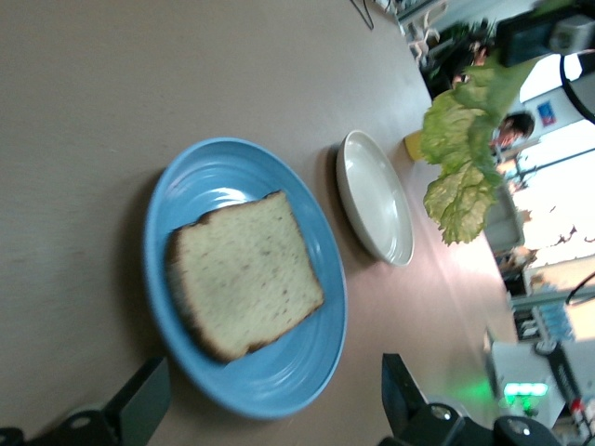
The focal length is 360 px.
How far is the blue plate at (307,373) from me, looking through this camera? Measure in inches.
10.5 inches from the camera.
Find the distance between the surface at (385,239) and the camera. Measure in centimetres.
About 52.8 centimetres.
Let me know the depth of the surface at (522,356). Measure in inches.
Roughly 31.7 inches from the viewpoint.
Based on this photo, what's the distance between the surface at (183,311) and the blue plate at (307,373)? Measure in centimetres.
It comes to 11.5 centimetres.
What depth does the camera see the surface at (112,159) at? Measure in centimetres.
Somewhere near 21.4 centimetres.
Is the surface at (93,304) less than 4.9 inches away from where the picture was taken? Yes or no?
No
